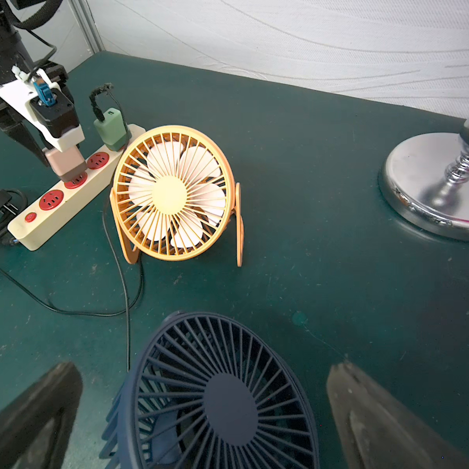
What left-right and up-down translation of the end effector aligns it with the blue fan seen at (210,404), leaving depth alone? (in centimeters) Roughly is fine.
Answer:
Right 1 centimetre / down 7 centimetres
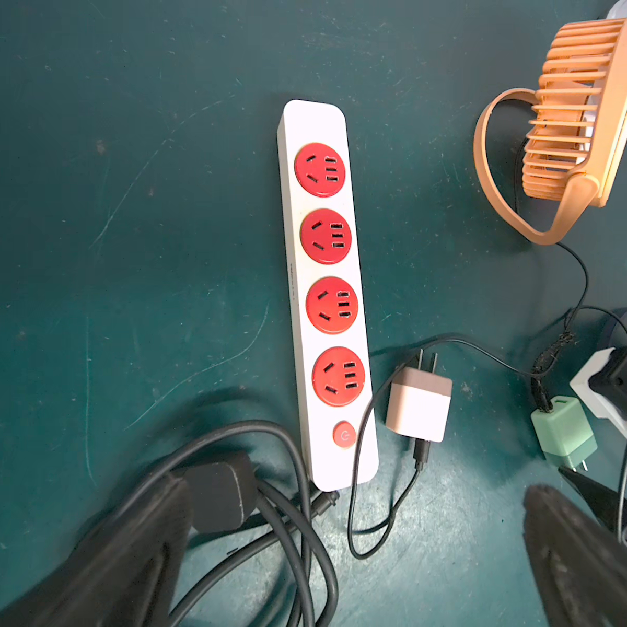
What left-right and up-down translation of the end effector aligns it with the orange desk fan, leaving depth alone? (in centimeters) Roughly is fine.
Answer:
Right 16 centimetres / up 12 centimetres
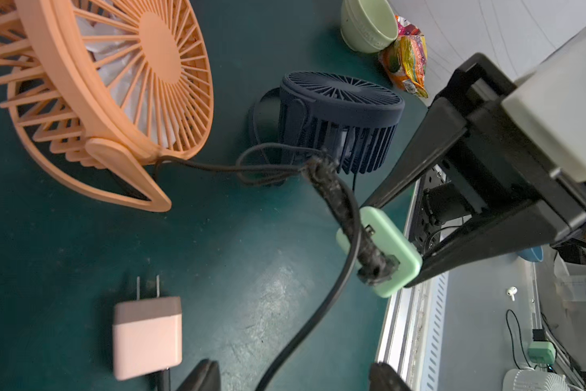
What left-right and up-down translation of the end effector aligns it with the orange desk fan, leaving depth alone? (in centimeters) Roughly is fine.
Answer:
Left 9 centimetres / up 9 centimetres
